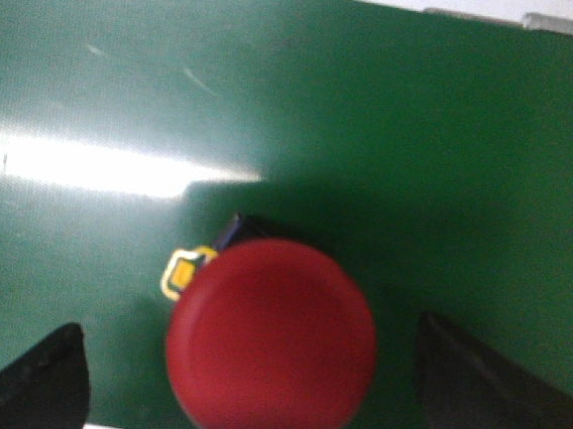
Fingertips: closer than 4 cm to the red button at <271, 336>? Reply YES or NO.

YES

